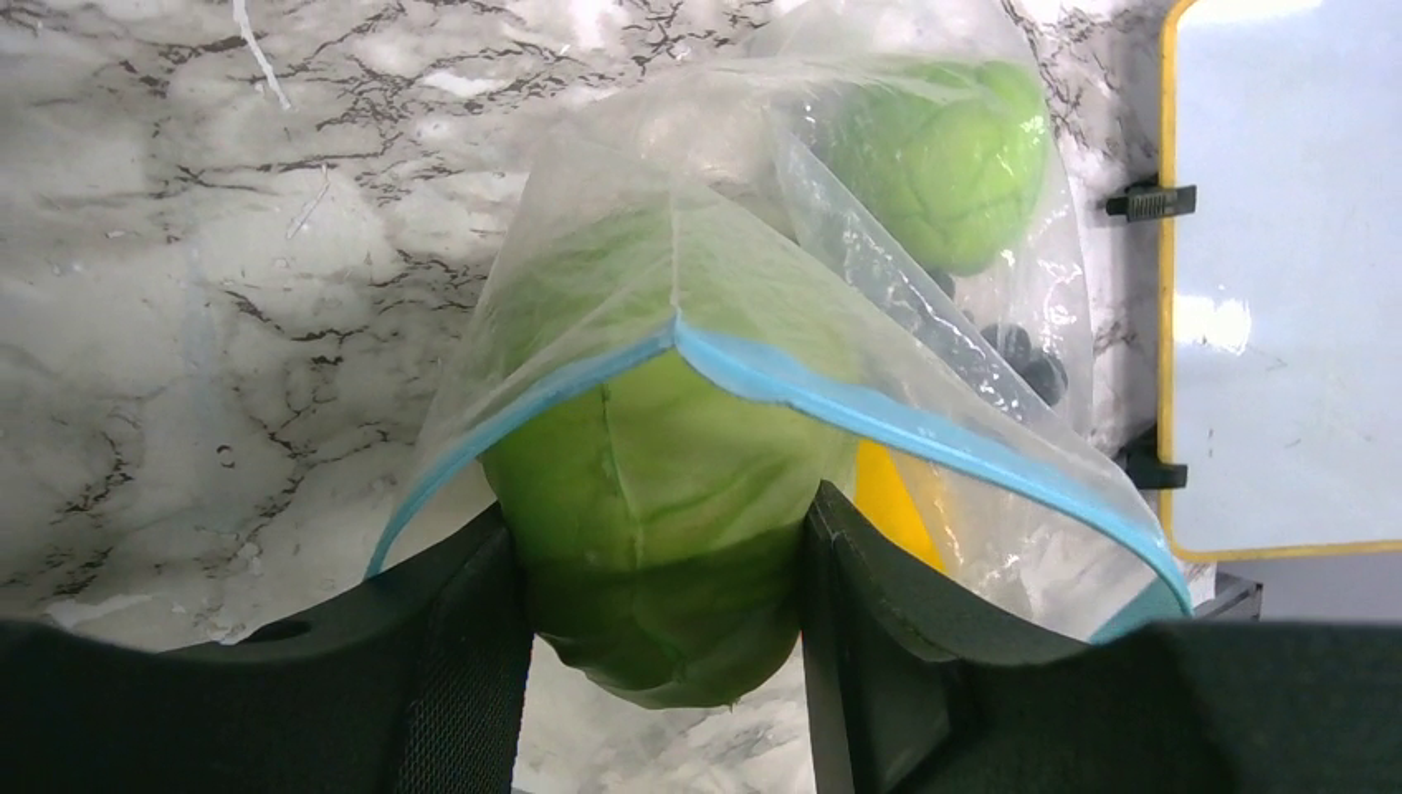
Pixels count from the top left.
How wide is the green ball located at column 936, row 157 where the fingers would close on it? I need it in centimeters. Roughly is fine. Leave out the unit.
7
